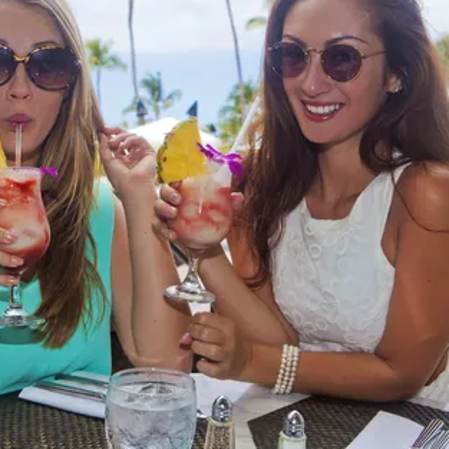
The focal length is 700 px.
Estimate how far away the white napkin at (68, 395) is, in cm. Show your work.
Edges: (19, 393), (105, 413)
Actual size parallel to the image plane ≈ 18.7 cm
Size in the image = √((105 − 19)² + (413 − 393)²) = 88 px
Distance from the camera = focal length × actual size / size in the image = 700 × 18.7 / 88 = 148.8 cm
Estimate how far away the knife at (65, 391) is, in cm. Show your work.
Edges: (36, 383), (105, 398)
Actual size parallel to the image plane ≈ 15.6 cm
Size in the image = √((105 − 36)² + (398 − 383)²) = 71 px
Distance from the camera = focal length × actual size / size in the image = 700 × 15.6 / 71 = 153.8 cm
